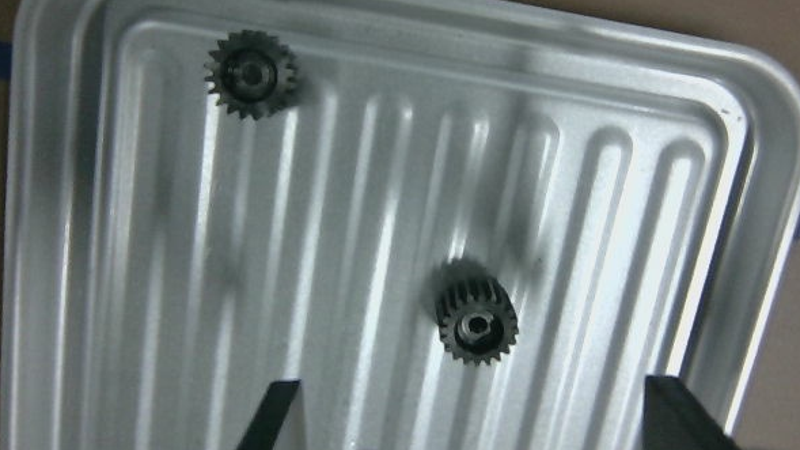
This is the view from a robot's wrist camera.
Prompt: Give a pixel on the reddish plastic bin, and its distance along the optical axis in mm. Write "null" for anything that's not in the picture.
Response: null

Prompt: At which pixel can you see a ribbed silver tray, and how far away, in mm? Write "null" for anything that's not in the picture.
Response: (421, 0), 151 mm

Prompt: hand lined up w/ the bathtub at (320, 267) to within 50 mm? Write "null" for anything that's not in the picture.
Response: null

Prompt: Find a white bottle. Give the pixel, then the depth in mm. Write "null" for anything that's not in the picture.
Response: null

